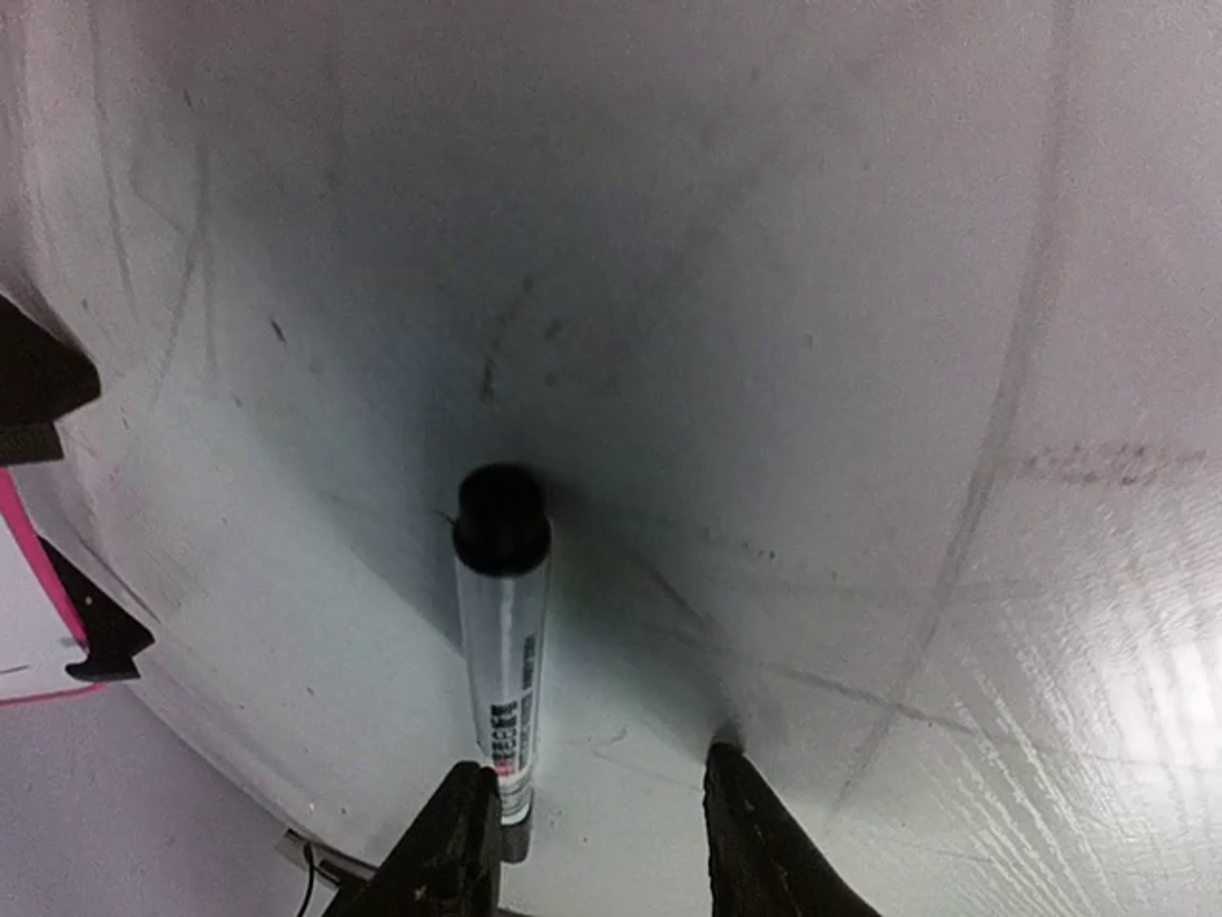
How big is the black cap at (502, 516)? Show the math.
True size ~ 1.3 cm
Edge pixels: (502, 465), (502, 575)
Size in the image = 575 - 465 = 110 px
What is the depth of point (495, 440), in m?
0.07
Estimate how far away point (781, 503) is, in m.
0.06
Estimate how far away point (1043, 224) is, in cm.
3.7
